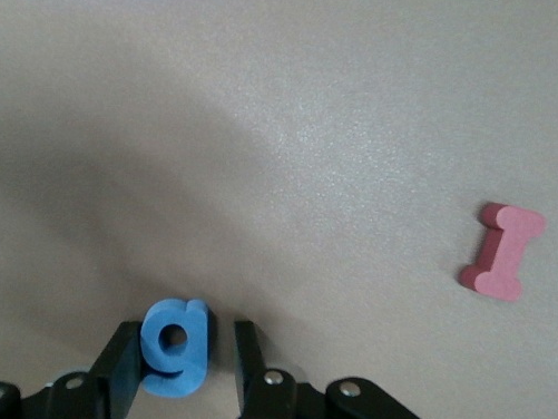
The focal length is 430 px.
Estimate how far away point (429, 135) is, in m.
0.15
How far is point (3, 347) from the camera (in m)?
0.16
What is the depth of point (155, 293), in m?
0.15
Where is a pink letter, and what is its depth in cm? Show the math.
Location: (514, 225)
Opposite edges: (487, 294), (517, 208)
Size in the image = √((517 - 487)² + (294 - 208)²) = 91 px
True size ≈ 3.1 cm
Distance from the camera = focal length × true size / size in the image = 430 × 3.1 / 91 = 14.6 cm
